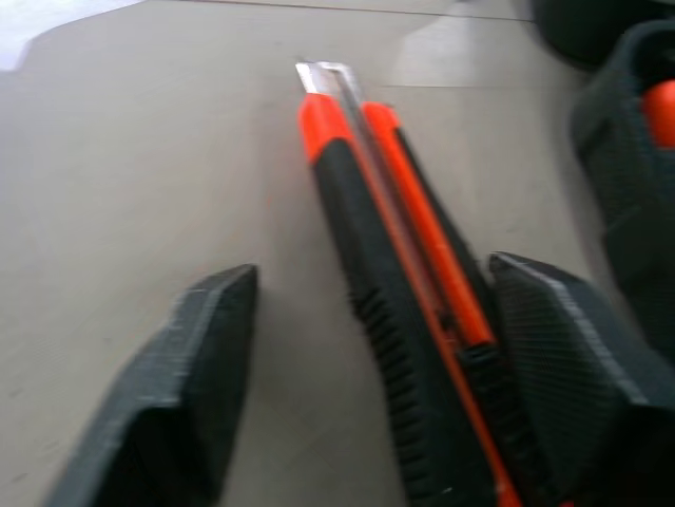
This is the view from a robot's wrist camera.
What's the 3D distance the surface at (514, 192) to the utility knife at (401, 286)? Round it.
6 centimeters.

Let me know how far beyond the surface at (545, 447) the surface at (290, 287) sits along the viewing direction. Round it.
3 centimeters.

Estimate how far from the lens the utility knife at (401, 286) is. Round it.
9 centimeters.

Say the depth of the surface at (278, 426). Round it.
8 centimeters.

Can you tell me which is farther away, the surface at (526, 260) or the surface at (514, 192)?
The surface at (514, 192).

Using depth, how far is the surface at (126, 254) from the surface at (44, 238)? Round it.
2 centimeters.

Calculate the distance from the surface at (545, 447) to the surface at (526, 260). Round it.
4 centimeters.

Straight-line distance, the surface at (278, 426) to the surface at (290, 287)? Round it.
3 centimeters.

